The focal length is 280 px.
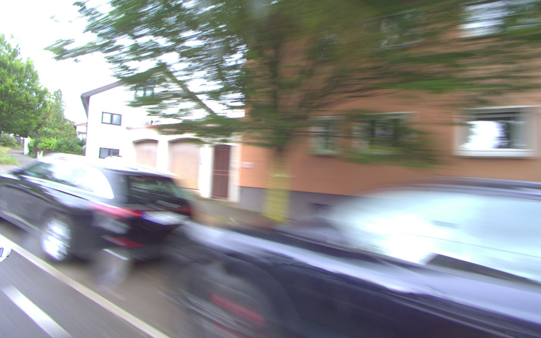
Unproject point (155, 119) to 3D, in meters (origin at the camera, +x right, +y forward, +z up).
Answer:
(-2.61, 6.28, 1.24)

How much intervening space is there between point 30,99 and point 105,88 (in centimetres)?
483

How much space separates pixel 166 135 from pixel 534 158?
8.52m

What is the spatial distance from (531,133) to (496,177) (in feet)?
3.86

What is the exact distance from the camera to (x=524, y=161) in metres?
6.41

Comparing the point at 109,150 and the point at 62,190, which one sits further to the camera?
the point at 109,150

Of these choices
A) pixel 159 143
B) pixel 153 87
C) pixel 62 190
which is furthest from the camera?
pixel 159 143

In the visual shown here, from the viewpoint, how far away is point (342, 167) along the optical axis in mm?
8401

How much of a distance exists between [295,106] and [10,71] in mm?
24059

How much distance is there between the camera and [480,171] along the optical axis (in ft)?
22.3

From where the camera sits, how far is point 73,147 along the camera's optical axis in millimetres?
21664

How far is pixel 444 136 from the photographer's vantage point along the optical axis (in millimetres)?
7173

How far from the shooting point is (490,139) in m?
9.76

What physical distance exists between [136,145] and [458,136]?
14.0 m

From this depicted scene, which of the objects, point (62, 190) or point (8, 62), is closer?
point (62, 190)

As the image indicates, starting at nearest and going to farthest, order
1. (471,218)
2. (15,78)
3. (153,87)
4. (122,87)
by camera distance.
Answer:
1. (471,218)
2. (122,87)
3. (153,87)
4. (15,78)

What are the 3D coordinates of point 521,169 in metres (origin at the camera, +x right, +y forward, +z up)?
(5.76, 6.42, 0.15)

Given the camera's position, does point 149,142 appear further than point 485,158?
Yes

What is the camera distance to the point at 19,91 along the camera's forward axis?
19473 millimetres

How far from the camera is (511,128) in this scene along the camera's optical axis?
8860 millimetres

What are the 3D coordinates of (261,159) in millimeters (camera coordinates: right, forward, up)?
(-359, 9790, 563)

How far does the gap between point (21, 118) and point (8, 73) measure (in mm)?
3748

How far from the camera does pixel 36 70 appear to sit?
67.6ft
